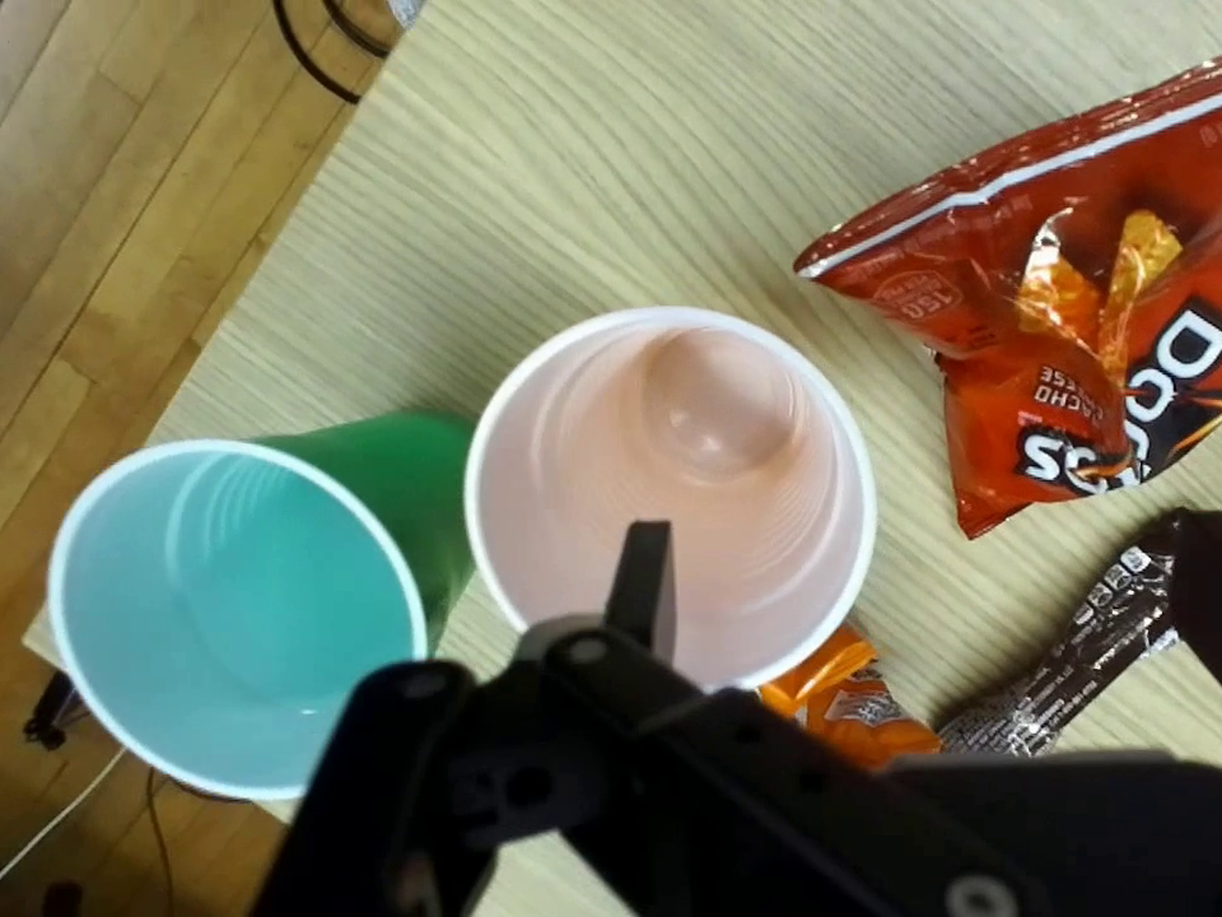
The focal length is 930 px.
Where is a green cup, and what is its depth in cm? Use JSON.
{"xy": [246, 613], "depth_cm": 25.9}
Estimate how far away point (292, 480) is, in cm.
29.3
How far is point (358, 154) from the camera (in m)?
0.310
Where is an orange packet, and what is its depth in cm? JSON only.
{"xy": [861, 713], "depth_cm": 30.6}
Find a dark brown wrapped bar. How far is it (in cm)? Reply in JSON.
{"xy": [1078, 657], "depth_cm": 32.6}
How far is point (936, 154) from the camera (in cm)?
29.8
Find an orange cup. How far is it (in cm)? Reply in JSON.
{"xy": [693, 497], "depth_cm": 32.7}
